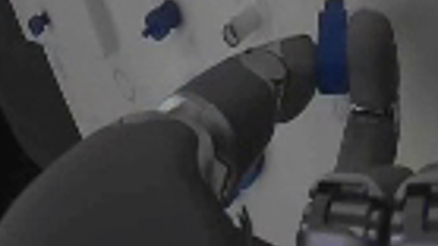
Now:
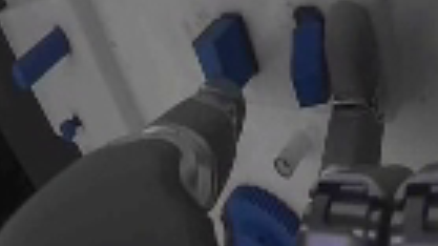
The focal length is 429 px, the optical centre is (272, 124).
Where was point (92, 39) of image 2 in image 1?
out of view
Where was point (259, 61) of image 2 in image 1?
out of view
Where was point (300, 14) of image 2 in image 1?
out of view
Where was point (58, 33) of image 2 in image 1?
out of view
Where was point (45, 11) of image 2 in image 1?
out of view
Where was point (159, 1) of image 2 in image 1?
out of view
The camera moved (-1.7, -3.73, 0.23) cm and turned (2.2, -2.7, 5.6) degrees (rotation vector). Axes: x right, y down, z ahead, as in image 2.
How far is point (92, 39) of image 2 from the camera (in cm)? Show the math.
Same point in image 1: out of view, so can't triangulate
Depth by eye ≈ 24.4 cm
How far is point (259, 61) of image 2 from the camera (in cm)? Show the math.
Same point in image 1: out of view, so can't triangulate
Depth by eye ≈ 16.9 cm
